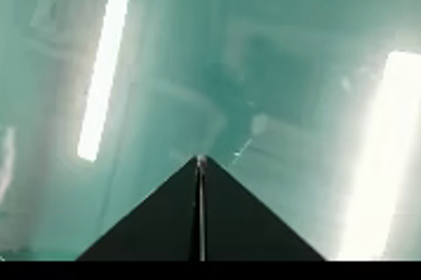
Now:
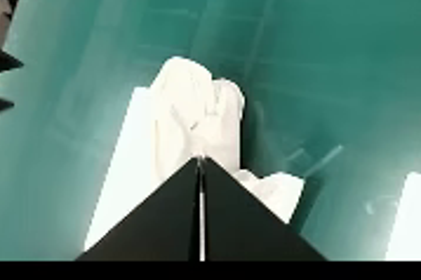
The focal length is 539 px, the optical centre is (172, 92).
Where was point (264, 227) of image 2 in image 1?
on the gripper
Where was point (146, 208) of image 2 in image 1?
on the gripper
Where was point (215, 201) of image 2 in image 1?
on the gripper
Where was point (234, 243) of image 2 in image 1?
on the gripper
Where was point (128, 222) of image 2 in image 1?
on the gripper
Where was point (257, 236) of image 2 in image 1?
on the gripper
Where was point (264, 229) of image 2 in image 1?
on the gripper
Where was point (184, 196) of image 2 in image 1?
on the gripper
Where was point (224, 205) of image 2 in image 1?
on the gripper
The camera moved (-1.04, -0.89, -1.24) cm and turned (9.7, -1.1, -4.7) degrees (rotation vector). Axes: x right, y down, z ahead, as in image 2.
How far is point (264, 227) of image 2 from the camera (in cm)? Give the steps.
Same point in image 1: it moves with the camera, so can't triangulate
Estimated depth ~ 11.5 cm
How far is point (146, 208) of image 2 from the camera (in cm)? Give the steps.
Same point in image 1: it moves with the camera, so can't triangulate
Estimated depth ~ 12.7 cm
